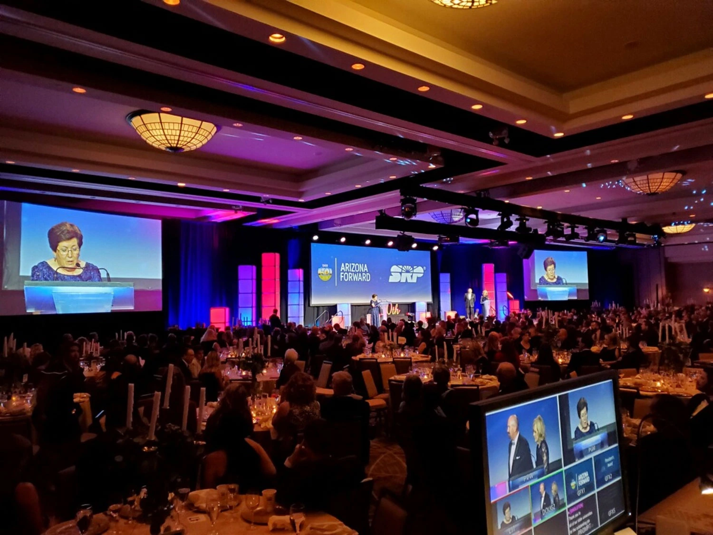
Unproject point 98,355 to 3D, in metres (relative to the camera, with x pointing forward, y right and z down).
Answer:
(8.16, -3.92, 1.33)

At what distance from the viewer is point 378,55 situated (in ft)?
14.9

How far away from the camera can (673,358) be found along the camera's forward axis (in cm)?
624

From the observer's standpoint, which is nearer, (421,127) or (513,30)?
(513,30)

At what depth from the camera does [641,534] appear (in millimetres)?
2104

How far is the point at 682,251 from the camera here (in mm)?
24625

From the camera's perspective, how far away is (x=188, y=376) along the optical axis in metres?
6.66

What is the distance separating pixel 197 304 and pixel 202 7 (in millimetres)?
11985

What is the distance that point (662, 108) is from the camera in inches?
229

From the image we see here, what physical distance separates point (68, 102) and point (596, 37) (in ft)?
20.3

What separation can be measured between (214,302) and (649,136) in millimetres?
11690

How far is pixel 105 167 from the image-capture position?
873 cm

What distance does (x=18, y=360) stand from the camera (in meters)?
6.59

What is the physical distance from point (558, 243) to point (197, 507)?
75.6 feet

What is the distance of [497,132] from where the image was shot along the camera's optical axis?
6559mm

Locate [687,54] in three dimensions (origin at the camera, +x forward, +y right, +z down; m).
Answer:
(5.42, 3.33, -2.14)

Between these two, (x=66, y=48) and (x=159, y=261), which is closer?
(x=66, y=48)

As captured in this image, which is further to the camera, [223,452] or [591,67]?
[591,67]

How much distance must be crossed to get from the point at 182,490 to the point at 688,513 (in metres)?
2.05

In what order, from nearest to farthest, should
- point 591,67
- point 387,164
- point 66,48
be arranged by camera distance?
point 66,48 < point 591,67 < point 387,164

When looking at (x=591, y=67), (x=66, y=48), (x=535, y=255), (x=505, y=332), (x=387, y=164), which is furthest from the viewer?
(x=535, y=255)

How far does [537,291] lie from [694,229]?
6.36 meters

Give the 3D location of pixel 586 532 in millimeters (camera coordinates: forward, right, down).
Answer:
(1543, 660, 759)
